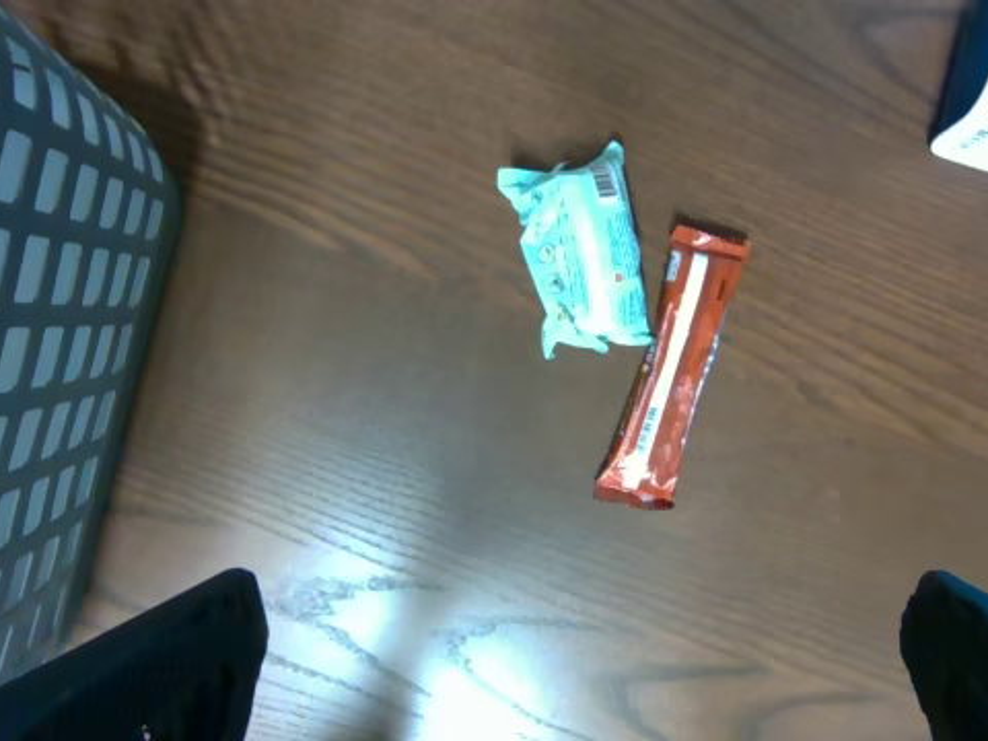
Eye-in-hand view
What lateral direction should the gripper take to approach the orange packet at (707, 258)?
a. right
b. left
a
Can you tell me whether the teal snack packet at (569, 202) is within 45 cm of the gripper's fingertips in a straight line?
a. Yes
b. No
a
